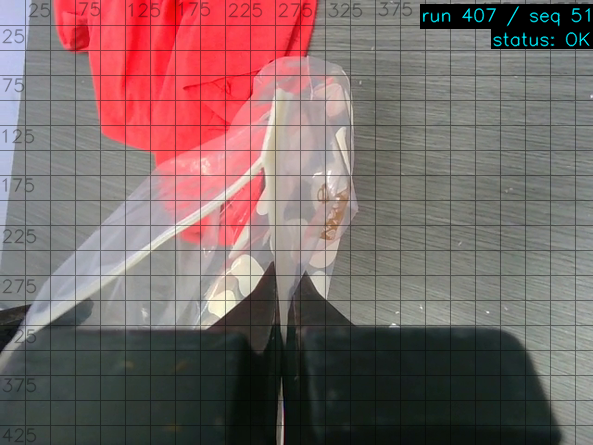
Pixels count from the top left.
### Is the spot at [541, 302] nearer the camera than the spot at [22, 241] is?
Yep

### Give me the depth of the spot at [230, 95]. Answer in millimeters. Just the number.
328

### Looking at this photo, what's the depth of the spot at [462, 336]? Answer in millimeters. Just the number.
34

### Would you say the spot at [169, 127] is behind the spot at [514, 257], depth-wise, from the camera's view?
Yep

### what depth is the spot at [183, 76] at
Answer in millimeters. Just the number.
330

